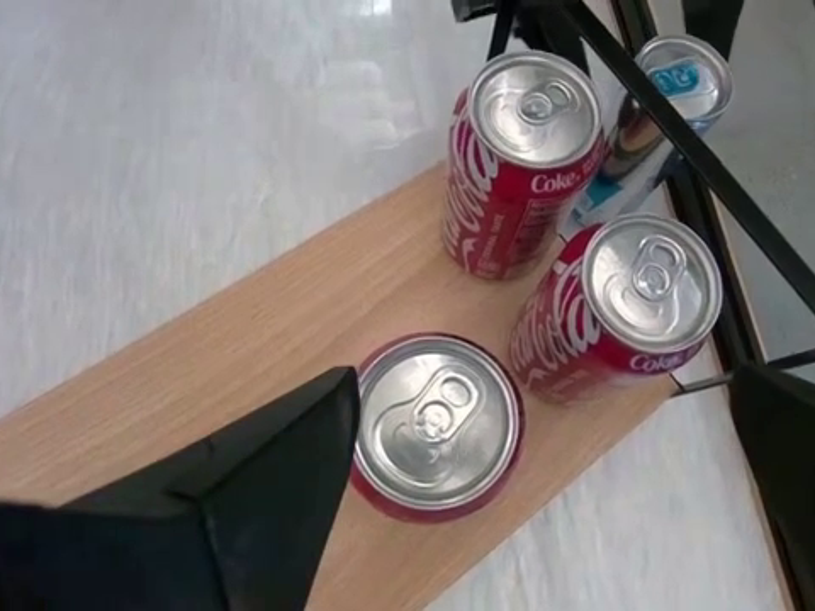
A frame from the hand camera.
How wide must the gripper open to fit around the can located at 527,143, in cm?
6.0 cm
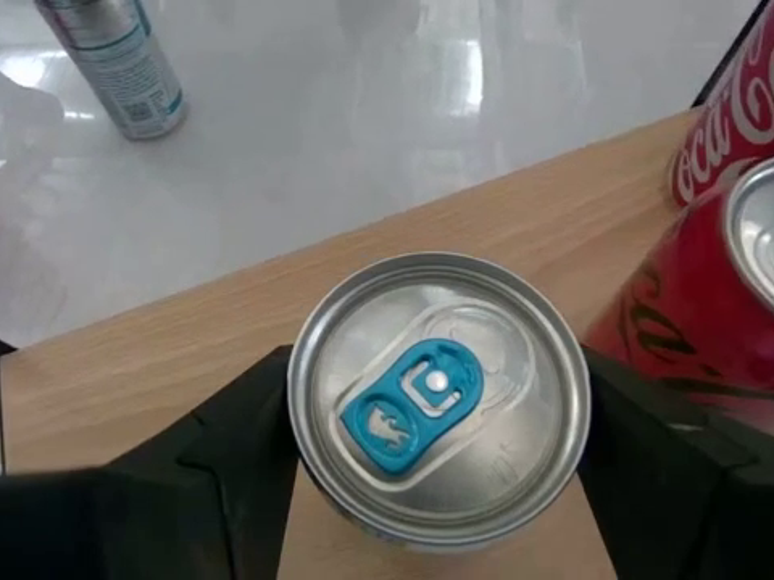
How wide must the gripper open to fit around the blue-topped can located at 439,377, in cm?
5.0 cm
